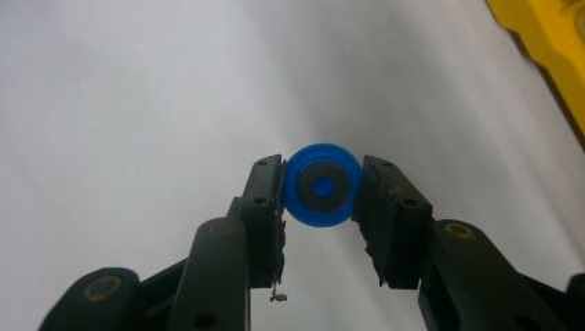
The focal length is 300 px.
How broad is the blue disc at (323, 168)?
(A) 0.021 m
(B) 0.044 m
A

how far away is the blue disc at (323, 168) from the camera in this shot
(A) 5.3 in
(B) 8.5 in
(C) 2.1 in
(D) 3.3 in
D

